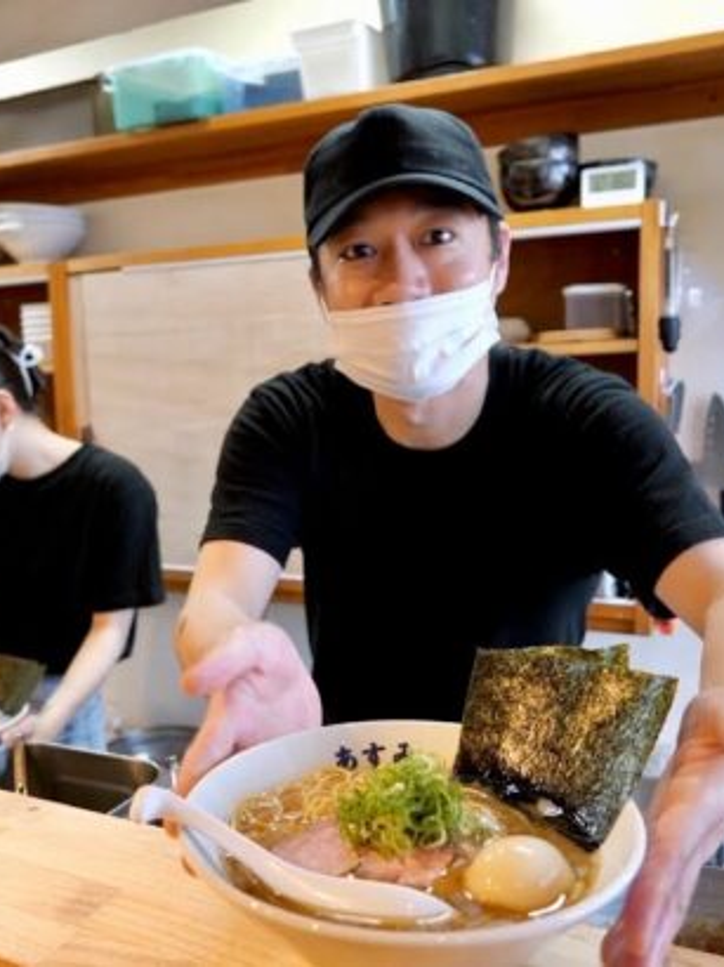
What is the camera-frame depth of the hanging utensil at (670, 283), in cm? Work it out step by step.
Edge pixels: (670, 212), (670, 353)
Real size across the line of sight ≈ 33.1 cm
Size in pixels = 353 − 212 = 141 px
Focal length ≈ 940 px
Distance = focal length × real size / size in pixels = 940 × 33.1 / 141 = 220.7 cm
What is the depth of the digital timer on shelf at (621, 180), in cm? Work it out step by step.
Edge pixels: (578, 186), (655, 179)
Real size across the line of sight ≈ 17.6 cm
Size in pixels = √((655 − 578)² + (186 − 179)²) = 77 px
Distance = focal length × real size / size in pixels = 940 × 17.6 / 77 = 214.9 cm
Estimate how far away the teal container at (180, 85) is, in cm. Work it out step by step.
Edge pixels: (108, 102), (237, 75)
Real size across the line of sight ≈ 36.8 cm
Size in pixels = √((237 − 108)² + (102 − 75)²) = 132 px
Distance = focal length × real size / size in pixels = 940 × 36.8 / 132 = 262.1 cm
